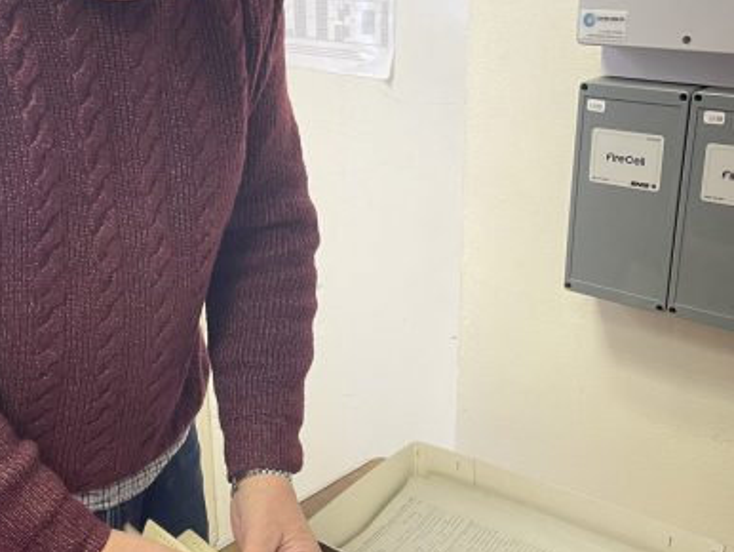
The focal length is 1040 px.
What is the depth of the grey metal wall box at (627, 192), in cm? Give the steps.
Edges: (637, 81), (612, 302)
Actual size: about 23.6 cm
Apparent size = sqrt((637 - 612)^2 + (302 - 81)^2) = 222 px
Distance = focal length * actual size / apparent size = 1040 * 23.6 / 222 = 110.6 cm
